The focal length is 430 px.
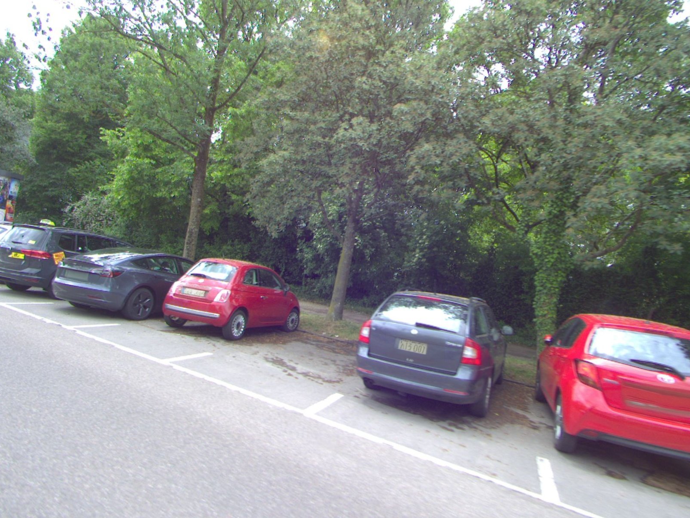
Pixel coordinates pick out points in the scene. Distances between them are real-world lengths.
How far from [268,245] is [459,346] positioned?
52.2 feet

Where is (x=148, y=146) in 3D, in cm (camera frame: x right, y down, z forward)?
(-948, -518, 2104)

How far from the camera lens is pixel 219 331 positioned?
9.05 metres

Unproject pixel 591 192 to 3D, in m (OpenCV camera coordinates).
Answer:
(4.39, -1.13, 7.44)

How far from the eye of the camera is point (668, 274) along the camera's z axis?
1194 centimetres

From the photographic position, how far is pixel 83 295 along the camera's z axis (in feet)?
27.2

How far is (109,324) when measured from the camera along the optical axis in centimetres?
805

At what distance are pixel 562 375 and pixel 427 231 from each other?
11282 millimetres

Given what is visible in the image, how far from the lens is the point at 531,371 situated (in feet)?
27.3

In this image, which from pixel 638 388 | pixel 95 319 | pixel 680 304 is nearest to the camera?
pixel 638 388

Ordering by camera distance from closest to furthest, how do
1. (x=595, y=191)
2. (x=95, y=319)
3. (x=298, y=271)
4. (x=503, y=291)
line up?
(x=595, y=191)
(x=95, y=319)
(x=503, y=291)
(x=298, y=271)

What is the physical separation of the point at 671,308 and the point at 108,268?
45.5 ft

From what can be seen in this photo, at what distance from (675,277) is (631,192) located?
8.45 m

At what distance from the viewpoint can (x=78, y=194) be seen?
99.7 feet

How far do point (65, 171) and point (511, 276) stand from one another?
29848 mm

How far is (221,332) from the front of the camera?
29.8ft

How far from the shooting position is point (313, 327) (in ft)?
35.7

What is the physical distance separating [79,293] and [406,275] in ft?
41.7

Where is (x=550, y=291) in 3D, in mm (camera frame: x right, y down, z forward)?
(4194, 638, 8520)

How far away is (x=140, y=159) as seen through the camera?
22.2 m

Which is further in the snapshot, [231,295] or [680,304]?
[680,304]

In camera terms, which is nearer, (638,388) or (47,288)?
(638,388)

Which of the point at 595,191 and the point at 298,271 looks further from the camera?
the point at 298,271
